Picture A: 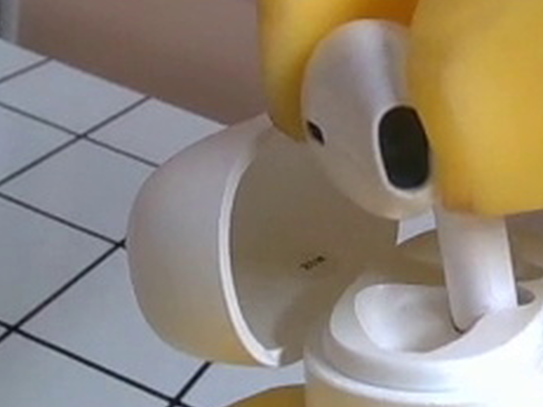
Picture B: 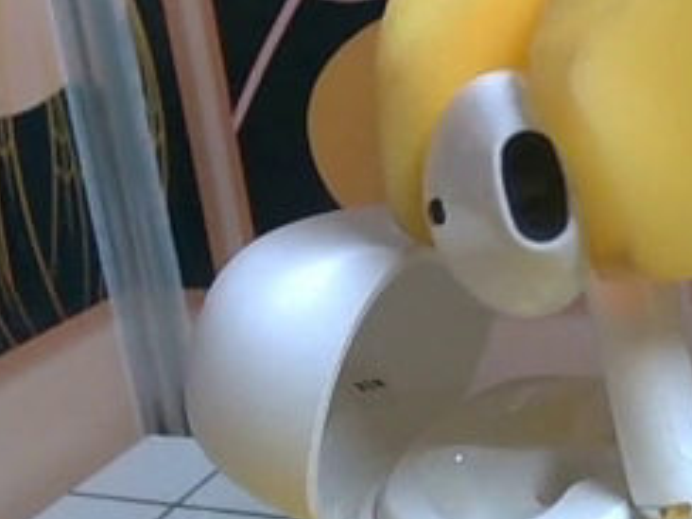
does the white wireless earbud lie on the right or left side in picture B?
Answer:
right
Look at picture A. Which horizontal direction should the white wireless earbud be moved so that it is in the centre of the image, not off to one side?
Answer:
left
